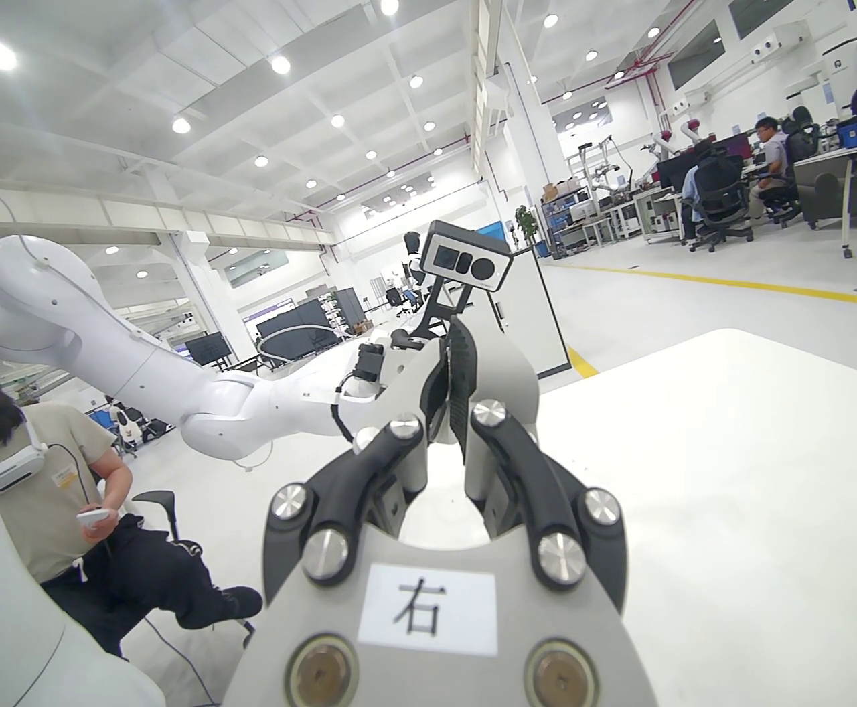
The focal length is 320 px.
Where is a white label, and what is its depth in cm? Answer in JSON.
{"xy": [412, 607], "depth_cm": 5.4}
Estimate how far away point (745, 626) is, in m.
0.184
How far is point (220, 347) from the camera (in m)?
5.276
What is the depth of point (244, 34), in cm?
306.1
